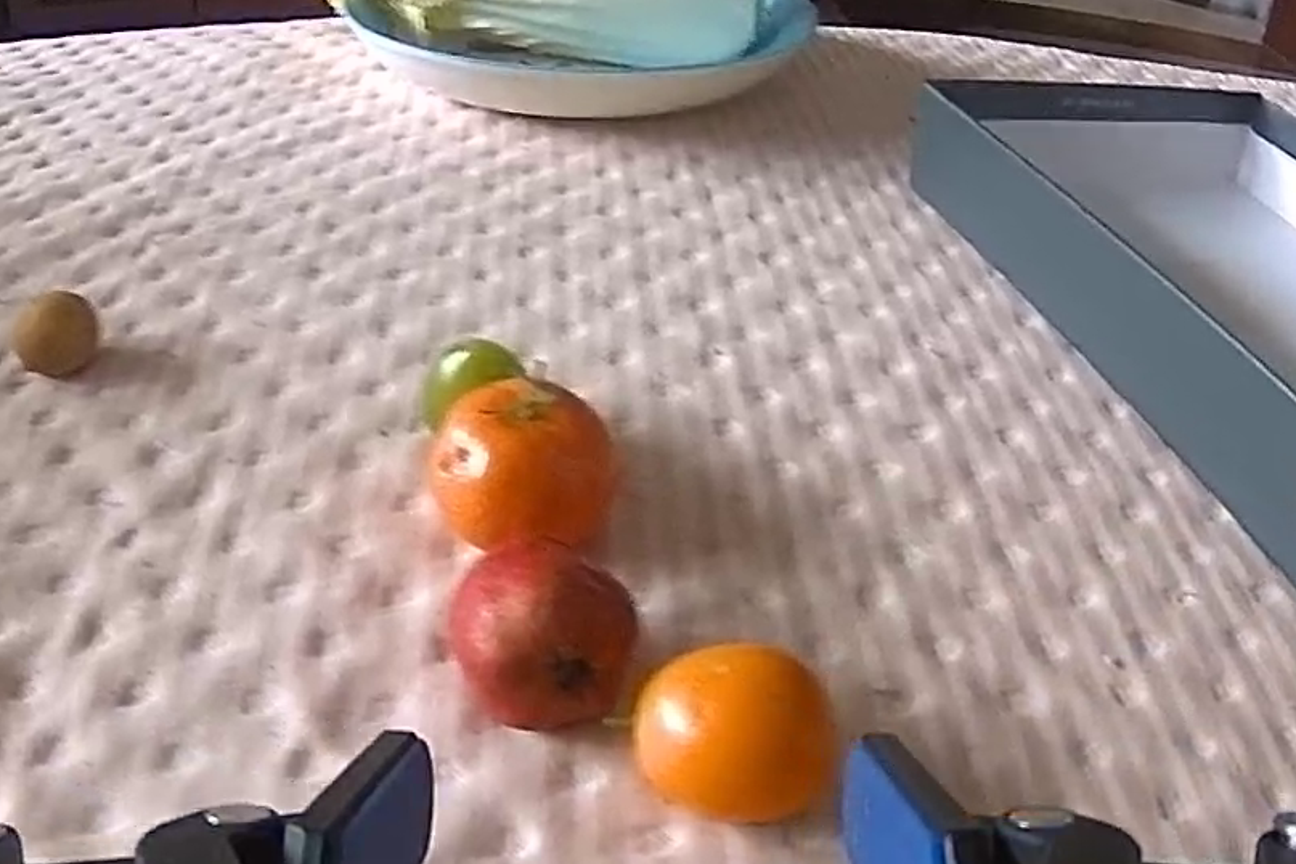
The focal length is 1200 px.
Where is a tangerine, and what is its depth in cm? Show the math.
Position in the image: (521, 460)
Opposite edges: (427, 466), (617, 459)
Span in pixels = √((617 − 427)² + (466 − 459)²) = 190 px
True span ≈ 4.0 cm
Depth = focal length × true span / span in pixels = 1200 × 4.0 / 190 = 25.3 cm
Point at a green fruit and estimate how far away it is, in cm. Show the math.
Position in the image: (471, 371)
Opposite edges: (421, 398), (507, 348)
Span in pixels = √((507 − 421)² + (398 − 348)²) = 99 px
True span ≈ 2.3 cm
Depth = focal length × true span / span in pixels = 1200 × 2.3 / 99 = 27.9 cm
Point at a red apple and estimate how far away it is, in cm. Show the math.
Position in the image: (542, 636)
Opposite edges: (444, 632), (637, 645)
Span in pixels = √((637 − 444)² + (645 − 632)²) = 193 px
True span ≈ 3.5 cm
Depth = focal length × true span / span in pixels = 1200 × 3.5 / 193 = 21.8 cm
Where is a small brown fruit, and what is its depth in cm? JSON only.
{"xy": [57, 331], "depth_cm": 29.1}
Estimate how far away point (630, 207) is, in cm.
39.6
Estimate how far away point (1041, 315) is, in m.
0.358
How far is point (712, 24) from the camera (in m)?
0.457
